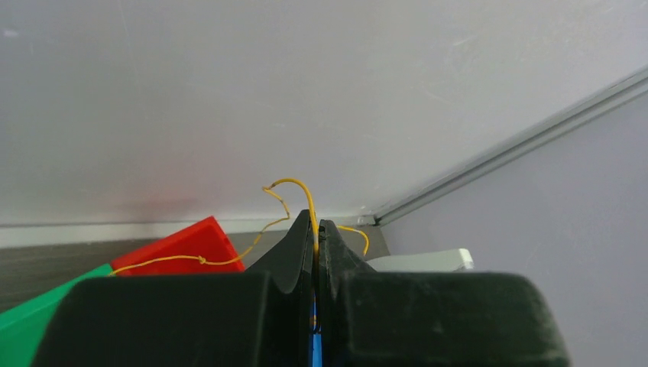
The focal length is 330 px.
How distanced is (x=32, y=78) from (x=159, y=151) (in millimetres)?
109

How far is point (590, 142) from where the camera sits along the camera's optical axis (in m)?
0.577

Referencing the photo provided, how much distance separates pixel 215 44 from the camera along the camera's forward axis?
21.3 cm

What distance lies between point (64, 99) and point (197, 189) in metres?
0.182

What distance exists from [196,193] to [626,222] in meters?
0.668

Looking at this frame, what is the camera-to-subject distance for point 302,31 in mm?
228

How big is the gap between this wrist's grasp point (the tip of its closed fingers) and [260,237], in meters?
0.387

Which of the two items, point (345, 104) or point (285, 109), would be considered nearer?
point (285, 109)

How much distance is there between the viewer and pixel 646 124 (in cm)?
53.2

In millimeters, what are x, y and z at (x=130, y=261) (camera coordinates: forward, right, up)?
(293, -173, -69)

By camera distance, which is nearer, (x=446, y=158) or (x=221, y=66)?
(x=221, y=66)

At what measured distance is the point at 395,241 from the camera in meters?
0.811

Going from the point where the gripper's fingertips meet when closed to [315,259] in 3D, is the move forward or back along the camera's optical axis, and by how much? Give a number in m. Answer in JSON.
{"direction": "back", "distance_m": 0.053}

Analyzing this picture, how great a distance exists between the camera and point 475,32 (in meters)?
0.295

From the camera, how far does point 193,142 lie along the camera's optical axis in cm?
30.0

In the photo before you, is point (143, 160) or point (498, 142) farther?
point (498, 142)

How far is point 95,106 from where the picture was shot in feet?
0.735

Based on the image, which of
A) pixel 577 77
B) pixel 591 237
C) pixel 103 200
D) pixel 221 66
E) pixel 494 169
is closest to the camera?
pixel 221 66

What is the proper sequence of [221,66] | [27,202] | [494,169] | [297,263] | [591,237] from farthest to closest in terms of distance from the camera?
[494,169] > [591,237] > [27,202] > [221,66] > [297,263]

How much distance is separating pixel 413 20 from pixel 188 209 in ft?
1.092

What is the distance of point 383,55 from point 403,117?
4.99 inches

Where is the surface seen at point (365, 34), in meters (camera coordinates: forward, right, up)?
(0.251, 0.032, 0.114)

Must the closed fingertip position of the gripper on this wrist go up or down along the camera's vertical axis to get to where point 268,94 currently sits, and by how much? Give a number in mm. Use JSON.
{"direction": "up", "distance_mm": 93}

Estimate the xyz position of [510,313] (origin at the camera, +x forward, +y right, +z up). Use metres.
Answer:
(0.032, 0.018, -0.013)

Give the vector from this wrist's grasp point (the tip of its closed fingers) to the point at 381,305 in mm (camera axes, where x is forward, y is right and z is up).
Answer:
(-117, 9, 6)

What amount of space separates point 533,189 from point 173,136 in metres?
0.635

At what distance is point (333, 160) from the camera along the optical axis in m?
0.442
